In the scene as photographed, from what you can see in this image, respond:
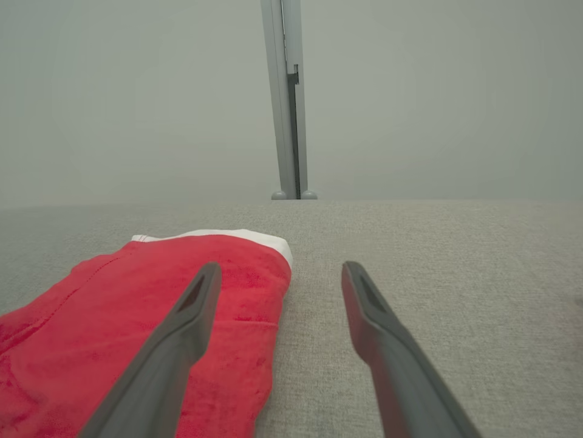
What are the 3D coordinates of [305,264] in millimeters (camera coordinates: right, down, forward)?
(11, 38, 252)

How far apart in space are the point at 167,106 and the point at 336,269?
2.004 ft

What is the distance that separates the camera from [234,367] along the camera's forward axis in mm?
137

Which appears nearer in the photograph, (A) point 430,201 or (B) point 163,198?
(A) point 430,201

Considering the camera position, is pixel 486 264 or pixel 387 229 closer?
pixel 486 264

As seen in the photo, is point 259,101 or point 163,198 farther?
point 163,198

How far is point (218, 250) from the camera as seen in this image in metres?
0.189

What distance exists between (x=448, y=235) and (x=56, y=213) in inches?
20.10

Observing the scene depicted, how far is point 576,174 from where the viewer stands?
61.8cm

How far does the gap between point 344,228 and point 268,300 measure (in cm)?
16.0

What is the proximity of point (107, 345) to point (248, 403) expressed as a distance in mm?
75

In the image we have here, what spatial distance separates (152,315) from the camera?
0.158m

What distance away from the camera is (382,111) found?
2.040ft

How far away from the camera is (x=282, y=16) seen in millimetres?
576

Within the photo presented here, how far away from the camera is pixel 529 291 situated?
0.693 feet

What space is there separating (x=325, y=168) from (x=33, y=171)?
0.822 meters

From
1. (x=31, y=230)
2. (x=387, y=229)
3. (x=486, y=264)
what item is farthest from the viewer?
(x=31, y=230)

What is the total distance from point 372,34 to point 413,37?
0.070 m

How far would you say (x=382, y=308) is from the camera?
8.4 cm

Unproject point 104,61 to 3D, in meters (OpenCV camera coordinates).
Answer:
(-0.405, -0.341, 0.650)

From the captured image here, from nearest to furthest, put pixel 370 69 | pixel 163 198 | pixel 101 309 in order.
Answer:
pixel 101 309 < pixel 370 69 < pixel 163 198

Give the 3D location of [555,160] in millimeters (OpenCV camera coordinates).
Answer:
(519, -115, 613)

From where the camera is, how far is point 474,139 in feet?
2.030
